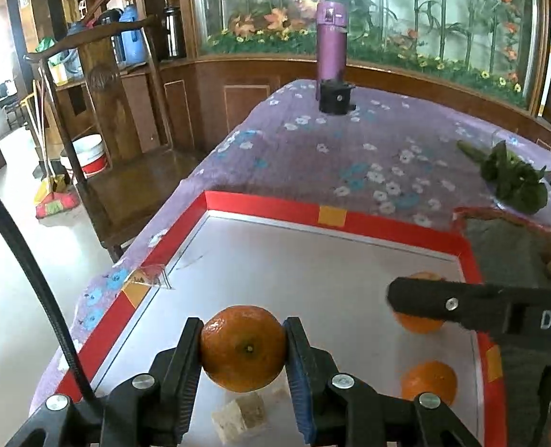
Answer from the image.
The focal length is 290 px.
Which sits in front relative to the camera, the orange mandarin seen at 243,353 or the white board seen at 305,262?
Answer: orange mandarin
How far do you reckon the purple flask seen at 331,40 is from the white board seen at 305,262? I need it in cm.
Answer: 49.0
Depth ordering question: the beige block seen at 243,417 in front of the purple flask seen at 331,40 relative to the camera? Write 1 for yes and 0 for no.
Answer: 1
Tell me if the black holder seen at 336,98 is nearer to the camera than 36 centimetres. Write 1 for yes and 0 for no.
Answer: 0
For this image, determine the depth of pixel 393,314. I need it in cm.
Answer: 19.9
